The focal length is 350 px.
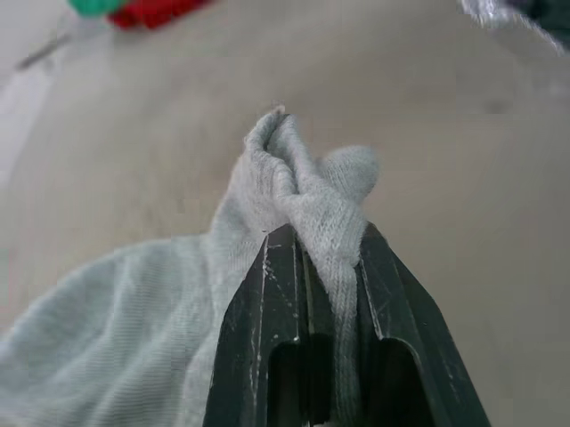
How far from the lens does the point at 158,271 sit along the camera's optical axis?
0.13 m

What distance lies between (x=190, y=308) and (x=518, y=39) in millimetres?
215

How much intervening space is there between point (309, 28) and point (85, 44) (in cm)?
26.5

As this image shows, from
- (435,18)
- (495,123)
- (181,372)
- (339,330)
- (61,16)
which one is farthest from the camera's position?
(61,16)

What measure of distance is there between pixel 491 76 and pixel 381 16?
98 millimetres

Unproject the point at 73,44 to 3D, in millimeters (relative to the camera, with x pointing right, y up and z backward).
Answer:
(-235, 186, -386)

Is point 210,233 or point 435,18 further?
point 435,18

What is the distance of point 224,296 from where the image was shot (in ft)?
0.36

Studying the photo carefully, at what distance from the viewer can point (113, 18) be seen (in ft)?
1.12

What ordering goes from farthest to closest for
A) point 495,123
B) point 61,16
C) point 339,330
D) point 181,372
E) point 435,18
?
point 61,16
point 435,18
point 495,123
point 181,372
point 339,330

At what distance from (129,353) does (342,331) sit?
0.08 metres

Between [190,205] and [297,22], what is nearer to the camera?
[190,205]

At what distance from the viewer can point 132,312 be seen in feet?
0.40

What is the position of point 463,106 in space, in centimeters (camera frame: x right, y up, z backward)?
(8.7, 5.2, -17.0)

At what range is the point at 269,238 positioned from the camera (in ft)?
0.25

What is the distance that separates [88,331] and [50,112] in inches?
10.22

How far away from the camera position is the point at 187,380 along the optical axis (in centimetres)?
9.9

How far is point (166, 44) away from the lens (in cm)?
31.7

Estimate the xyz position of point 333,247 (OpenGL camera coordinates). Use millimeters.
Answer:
(9, -7, -67)

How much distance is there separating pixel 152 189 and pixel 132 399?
12.5 cm

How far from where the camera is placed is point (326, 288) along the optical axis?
2.55 inches

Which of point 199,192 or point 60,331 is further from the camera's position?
point 199,192

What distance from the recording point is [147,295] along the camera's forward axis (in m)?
0.12
